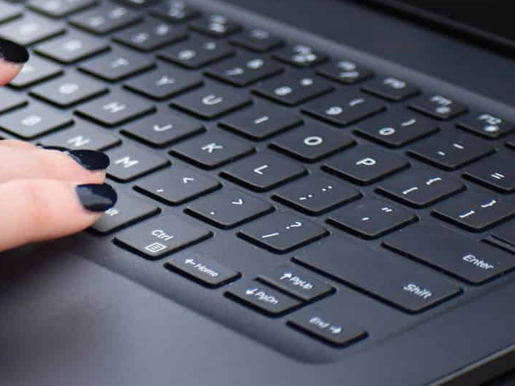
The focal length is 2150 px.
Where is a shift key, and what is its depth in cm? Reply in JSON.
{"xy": [378, 274], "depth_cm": 49.6}
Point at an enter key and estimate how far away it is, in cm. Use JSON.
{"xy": [453, 253], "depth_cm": 50.2}
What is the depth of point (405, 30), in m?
0.61
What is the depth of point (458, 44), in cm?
60.2
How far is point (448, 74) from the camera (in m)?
0.59
